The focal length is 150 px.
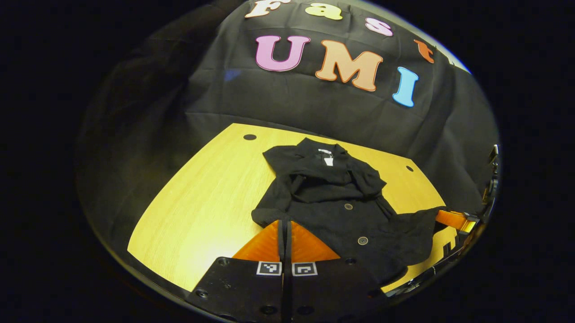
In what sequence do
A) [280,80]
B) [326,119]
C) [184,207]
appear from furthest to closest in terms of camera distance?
[326,119] > [280,80] > [184,207]

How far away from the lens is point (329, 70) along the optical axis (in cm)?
55.7

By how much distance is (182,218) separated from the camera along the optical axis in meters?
0.204

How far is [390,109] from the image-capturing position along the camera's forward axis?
60.2 cm

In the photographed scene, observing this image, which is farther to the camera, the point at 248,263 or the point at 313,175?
the point at 313,175

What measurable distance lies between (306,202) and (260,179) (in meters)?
0.133

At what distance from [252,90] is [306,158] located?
57.5cm

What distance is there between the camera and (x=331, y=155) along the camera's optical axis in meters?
0.506

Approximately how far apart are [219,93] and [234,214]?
2.656ft

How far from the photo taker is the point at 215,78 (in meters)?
0.632

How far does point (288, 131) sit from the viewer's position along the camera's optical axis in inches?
26.13

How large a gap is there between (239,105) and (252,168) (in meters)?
0.585

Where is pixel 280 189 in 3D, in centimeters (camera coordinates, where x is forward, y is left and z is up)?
(29.7, 1.4, -6.2)

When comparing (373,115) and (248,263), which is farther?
(373,115)

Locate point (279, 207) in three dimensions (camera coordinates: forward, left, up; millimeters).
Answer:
(262, 15, -98)

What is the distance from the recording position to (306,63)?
0.559 metres

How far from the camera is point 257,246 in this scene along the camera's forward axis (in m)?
0.088
